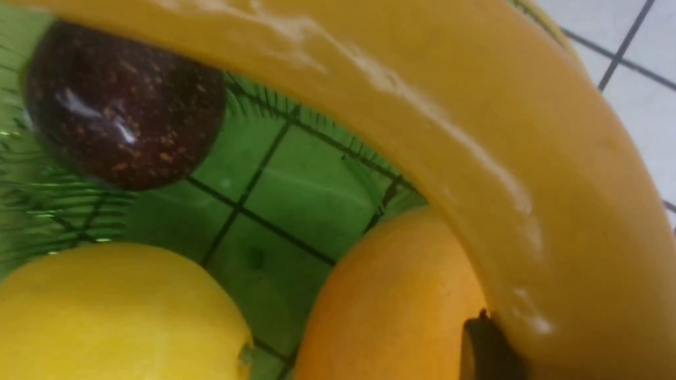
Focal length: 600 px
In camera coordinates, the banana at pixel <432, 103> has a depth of 7.9 cm.
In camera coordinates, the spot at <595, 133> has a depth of 8.2 cm.
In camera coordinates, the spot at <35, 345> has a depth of 16.4 cm.
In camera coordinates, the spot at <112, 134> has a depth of 17.6 cm.
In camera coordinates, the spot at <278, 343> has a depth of 22.7 cm.
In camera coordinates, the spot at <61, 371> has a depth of 16.4 cm.
